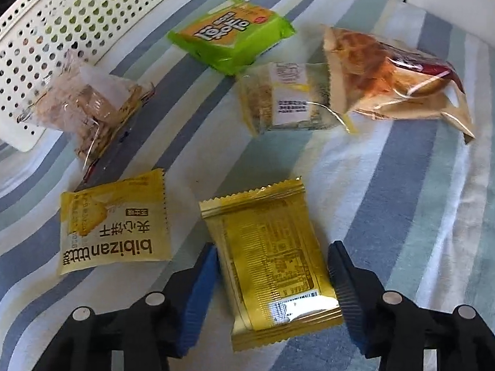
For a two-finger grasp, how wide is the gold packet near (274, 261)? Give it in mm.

I'd put it at 46 mm.

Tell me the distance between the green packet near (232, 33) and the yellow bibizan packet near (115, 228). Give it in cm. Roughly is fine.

Roughly 14 cm.

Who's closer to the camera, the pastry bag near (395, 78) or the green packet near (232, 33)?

Looks like the pastry bag.

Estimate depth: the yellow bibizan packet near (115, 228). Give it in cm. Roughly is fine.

Looks like 12 cm.

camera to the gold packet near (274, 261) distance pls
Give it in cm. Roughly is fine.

Approximately 11 cm.

